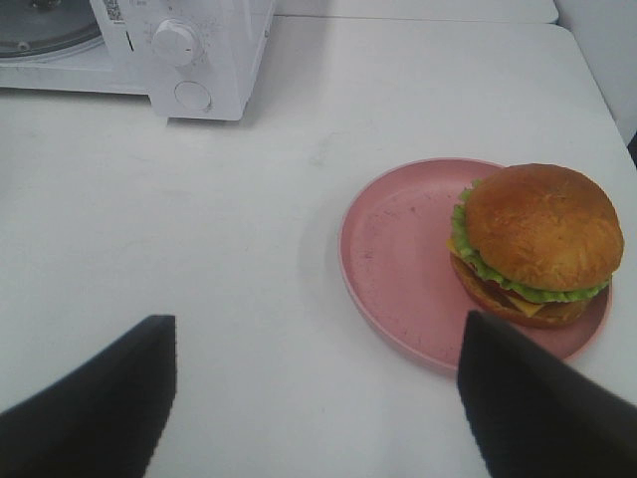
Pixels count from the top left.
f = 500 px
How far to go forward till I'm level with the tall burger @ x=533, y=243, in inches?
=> About 7.4 inches.
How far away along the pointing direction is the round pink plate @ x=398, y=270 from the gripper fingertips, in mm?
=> 260 millimetres along the approach axis.
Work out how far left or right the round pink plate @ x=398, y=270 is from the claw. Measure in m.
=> I'd say 0.071 metres right.
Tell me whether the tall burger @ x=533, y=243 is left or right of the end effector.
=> For the tall burger @ x=533, y=243, it's right.
